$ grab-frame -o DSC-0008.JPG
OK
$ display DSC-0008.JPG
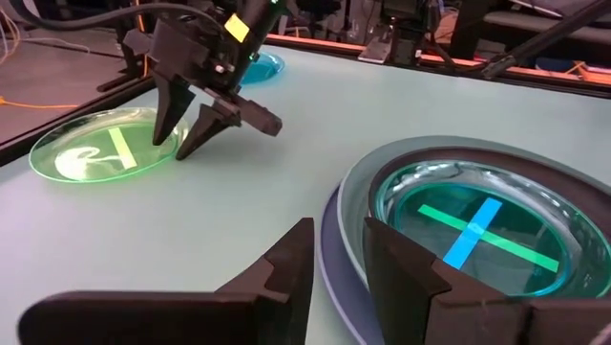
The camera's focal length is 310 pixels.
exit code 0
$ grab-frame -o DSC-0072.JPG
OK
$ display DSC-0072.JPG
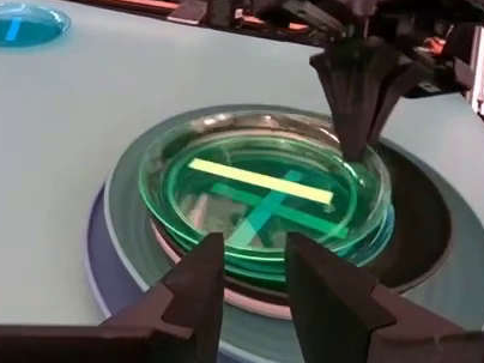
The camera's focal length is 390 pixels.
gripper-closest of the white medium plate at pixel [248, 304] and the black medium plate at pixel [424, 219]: the white medium plate
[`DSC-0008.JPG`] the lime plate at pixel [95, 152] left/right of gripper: left
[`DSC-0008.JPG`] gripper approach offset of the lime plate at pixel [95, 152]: 23.3 centimeters
